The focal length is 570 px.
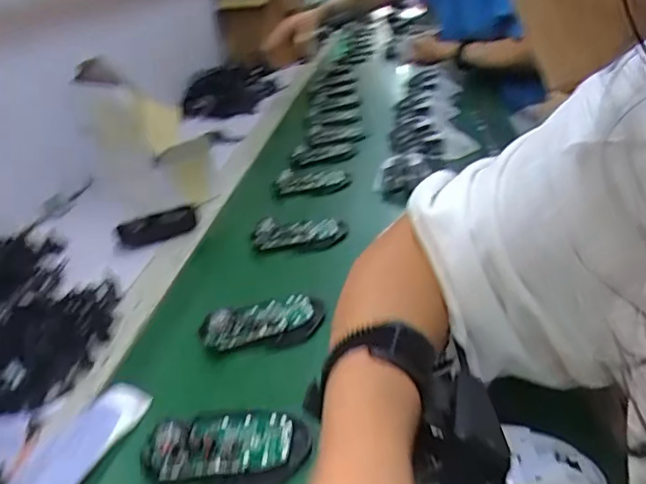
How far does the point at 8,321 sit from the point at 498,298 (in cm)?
50.0

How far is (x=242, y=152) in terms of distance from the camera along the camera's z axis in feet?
3.726

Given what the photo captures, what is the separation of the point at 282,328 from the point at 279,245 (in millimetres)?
181

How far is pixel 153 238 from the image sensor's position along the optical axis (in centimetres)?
76.4

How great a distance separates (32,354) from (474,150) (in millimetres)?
672

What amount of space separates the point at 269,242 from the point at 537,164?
0.432 metres

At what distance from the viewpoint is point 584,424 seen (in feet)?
1.380

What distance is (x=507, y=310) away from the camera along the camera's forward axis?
0.329 metres

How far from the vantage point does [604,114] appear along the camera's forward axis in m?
0.252

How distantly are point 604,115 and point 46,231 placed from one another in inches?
30.60

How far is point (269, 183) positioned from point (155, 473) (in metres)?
0.558

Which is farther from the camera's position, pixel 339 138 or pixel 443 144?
pixel 339 138

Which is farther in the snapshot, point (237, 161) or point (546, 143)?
point (237, 161)

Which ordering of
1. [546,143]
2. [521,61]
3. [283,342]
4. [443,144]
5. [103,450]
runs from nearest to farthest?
[546,143]
[103,450]
[283,342]
[443,144]
[521,61]

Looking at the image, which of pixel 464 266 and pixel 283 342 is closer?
pixel 464 266

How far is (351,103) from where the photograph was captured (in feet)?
4.333

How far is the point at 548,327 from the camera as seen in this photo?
31.8 cm

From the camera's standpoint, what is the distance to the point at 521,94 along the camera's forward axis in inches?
51.33

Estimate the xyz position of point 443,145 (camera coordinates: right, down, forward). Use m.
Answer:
(0.190, -0.151, 0.897)

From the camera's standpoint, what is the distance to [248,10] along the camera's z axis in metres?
2.100

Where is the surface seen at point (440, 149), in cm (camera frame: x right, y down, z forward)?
(18.4, -14.5, 89.4)

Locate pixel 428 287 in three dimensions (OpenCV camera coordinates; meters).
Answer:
(0.063, 0.027, 0.340)

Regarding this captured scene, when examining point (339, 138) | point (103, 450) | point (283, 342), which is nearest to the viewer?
point (103, 450)
